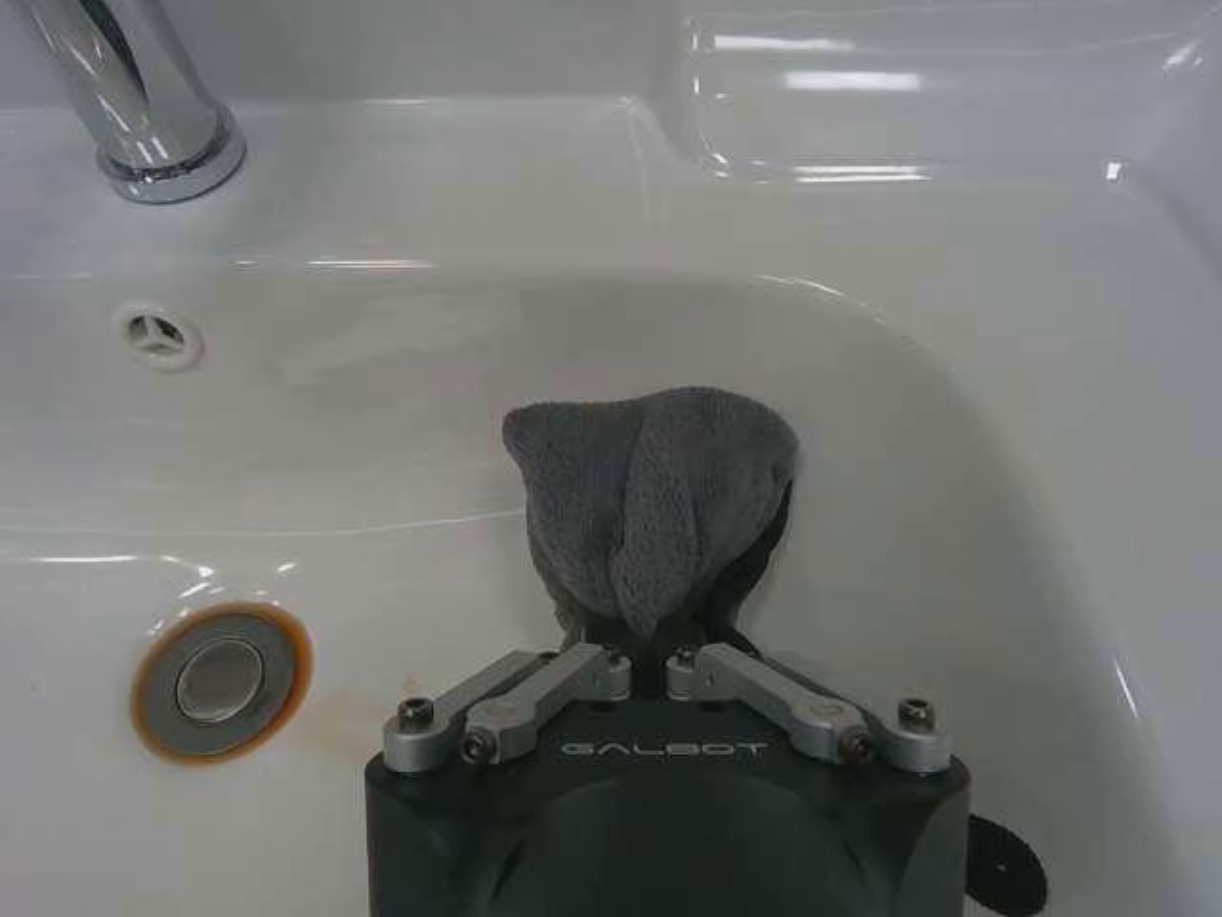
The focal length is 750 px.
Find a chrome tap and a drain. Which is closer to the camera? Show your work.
Chrome tap: pixel (167, 138), depth ≈ 25.4 cm
Drain: pixel (226, 677), depth ≈ 29.5 cm
Comparison: 25.4 < 29.5
Closer to the camera: chrome tap
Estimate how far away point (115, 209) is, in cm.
26.5
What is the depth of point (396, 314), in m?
0.258
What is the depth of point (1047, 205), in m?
0.253
